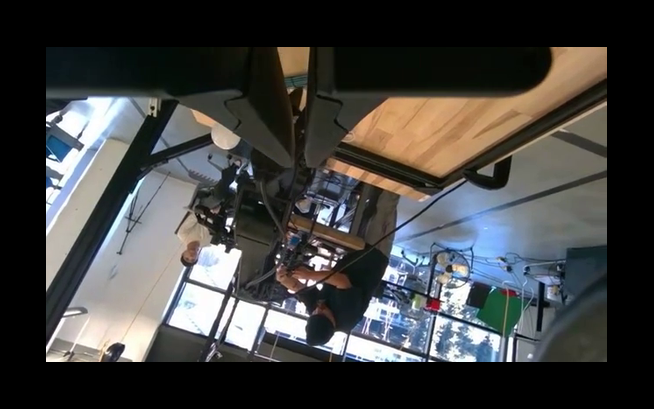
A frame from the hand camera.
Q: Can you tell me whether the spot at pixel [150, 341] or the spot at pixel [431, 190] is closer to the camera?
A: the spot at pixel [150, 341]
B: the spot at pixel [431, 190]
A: B
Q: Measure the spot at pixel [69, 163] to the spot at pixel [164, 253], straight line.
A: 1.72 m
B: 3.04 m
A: A
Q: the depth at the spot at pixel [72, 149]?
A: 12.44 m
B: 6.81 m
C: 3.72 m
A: C
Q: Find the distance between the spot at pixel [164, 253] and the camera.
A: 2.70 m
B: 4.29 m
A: B
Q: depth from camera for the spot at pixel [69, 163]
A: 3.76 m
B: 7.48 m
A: A
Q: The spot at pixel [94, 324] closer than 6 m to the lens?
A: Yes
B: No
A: A
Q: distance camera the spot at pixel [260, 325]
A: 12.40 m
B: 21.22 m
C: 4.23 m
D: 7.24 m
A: C
